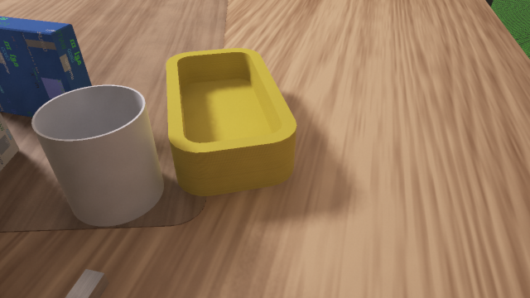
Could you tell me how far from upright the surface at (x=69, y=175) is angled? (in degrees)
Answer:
0 degrees
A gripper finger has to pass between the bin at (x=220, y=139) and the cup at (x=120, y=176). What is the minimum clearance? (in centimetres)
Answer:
0.8 centimetres
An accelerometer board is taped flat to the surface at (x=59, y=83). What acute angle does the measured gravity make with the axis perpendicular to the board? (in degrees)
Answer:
90 degrees
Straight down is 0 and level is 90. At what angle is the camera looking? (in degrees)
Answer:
52 degrees
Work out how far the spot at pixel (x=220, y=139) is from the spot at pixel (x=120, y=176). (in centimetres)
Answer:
7.7 centimetres
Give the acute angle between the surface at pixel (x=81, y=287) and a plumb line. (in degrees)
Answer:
90 degrees
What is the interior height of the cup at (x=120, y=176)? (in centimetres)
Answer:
5.3 centimetres
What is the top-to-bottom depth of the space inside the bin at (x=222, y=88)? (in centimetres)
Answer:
2.4 centimetres
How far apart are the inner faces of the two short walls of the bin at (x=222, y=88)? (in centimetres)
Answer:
11.7 centimetres
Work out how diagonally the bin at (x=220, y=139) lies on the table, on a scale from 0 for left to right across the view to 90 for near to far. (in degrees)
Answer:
77 degrees
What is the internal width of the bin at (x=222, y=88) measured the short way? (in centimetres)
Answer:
5.6 centimetres
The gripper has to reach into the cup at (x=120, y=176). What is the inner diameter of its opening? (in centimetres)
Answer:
4.9 centimetres
